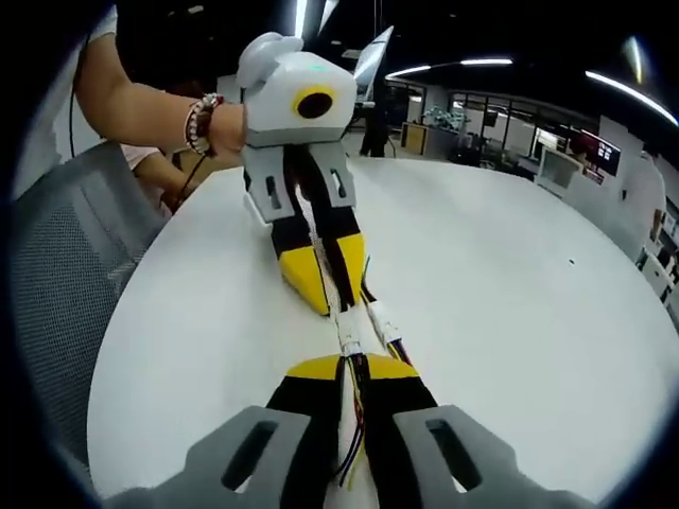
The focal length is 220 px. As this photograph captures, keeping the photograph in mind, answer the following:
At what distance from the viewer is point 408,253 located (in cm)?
21.6

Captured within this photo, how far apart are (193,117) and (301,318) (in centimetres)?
21.5

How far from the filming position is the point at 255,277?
0.179 m

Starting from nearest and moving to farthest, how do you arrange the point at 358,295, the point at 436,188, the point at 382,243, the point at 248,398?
the point at 248,398 → the point at 358,295 → the point at 382,243 → the point at 436,188

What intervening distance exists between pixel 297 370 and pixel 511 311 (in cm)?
18.1

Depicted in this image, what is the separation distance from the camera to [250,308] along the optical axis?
153mm

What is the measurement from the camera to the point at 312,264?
0.467 feet

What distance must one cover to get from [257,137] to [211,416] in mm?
178

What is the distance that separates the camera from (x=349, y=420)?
0.320 ft

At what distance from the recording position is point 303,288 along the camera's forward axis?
14.3cm

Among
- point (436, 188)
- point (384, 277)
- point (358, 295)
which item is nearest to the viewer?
point (358, 295)

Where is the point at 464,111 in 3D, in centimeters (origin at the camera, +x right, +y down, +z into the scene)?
(279.3, -349.5, 400.2)

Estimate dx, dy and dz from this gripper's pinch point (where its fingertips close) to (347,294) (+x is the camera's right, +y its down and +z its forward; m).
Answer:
(-0.012, -0.029, 0.028)

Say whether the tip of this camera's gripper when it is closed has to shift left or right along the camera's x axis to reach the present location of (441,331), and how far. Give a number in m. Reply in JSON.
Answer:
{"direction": "right", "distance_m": 0.056}

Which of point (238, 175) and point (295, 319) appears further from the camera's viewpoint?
point (238, 175)

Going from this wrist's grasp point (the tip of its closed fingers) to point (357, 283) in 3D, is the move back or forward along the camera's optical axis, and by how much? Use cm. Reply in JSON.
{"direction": "forward", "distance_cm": 2.8}

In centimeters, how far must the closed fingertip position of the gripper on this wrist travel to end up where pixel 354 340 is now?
0.9

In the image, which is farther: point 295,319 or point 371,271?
point 371,271

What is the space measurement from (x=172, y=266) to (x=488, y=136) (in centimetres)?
560.6

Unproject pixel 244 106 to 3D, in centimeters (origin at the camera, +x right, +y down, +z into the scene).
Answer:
(-7.3, -10.7, 11.9)

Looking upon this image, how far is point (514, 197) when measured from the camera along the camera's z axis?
1.413 feet

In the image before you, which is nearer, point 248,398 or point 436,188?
point 248,398

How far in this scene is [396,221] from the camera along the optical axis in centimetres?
27.0

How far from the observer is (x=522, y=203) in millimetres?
411

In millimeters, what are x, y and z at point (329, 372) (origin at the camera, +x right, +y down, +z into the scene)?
(-8, 52, 91)

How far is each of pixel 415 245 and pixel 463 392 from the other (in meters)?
0.156

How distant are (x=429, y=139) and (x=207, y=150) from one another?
4815 mm
